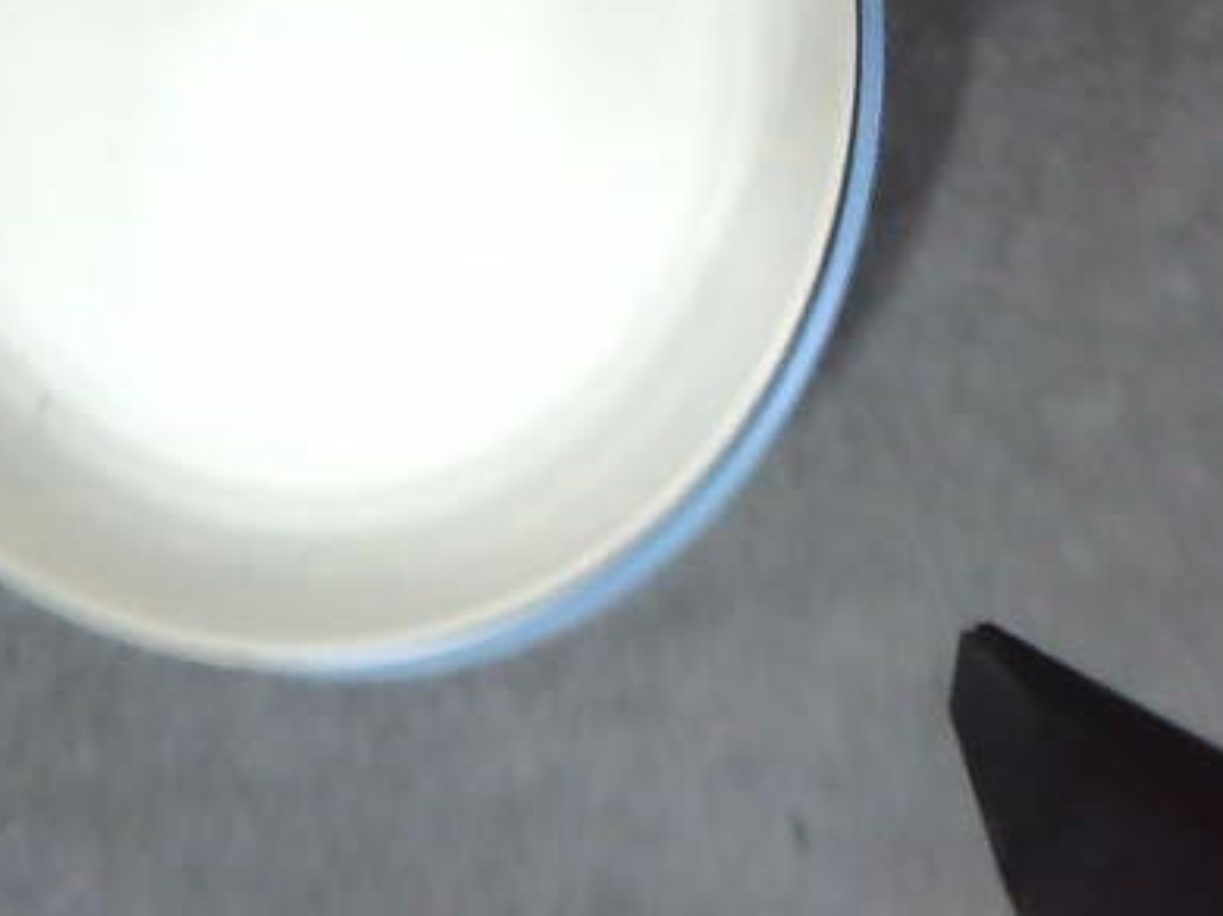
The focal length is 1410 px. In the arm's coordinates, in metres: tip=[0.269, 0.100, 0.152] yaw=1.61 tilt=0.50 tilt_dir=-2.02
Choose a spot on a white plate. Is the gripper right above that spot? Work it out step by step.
White plate: at (268, 89)
Going straight down, the gripper lands at: (733, 444)
Gap right in the image ≈ -0.091 m
Gap up in the image ≈ 0.054 m
Image right, in the arm's axes = (cos(yaw), sin(yaw)) = (cos(1.61), sin(1.61)) = (-0.039, 0.999)
Image up, in the arm's axes = (-sin(yaw), cos(yaw)) = (-0.999, -0.039)
Move = gap right × image right + gap up × image up = -0.091 × (-0.039, 0.999) + 0.054 × (-0.999, -0.039) = (-0.050, -0.093) m
Target = tip + move = (0.269, 0.100) + (-0.050, -0.093) = (0.219, 0.007) m
Distance to move = √((-0.050)² + (-0.093)²) = 0.106 m
Lined up (within 0.02 m)? 0.106 ≥ 0.02, so no
